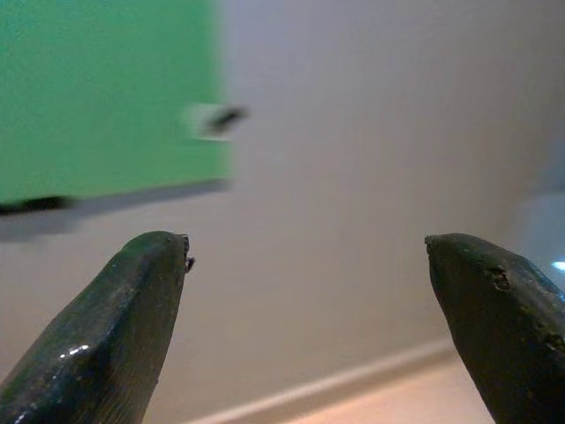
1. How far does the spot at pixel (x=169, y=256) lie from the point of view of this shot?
0.084 meters
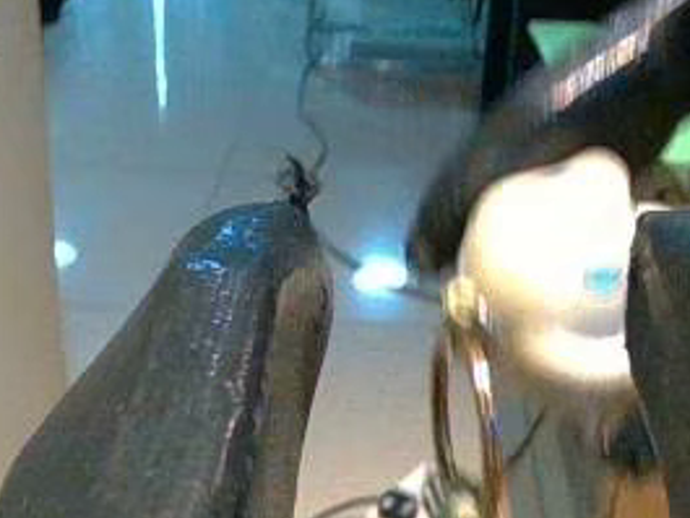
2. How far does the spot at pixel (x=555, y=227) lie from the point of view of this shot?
0.146 meters
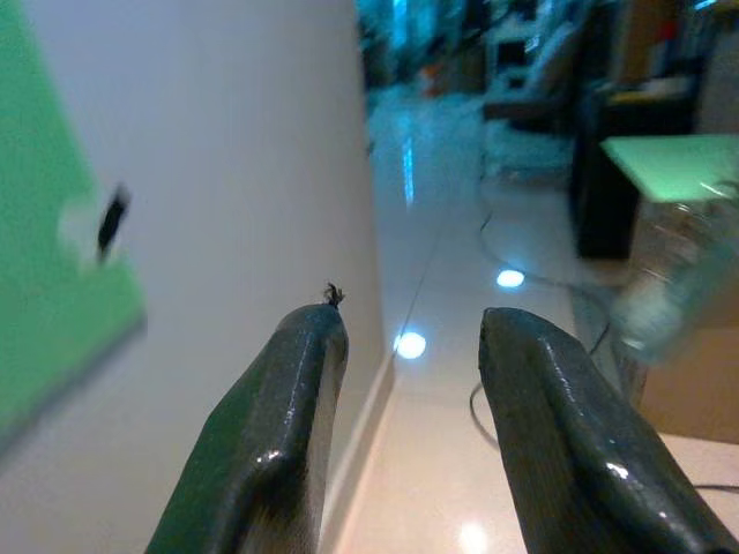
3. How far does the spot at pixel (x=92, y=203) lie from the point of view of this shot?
0.320 meters
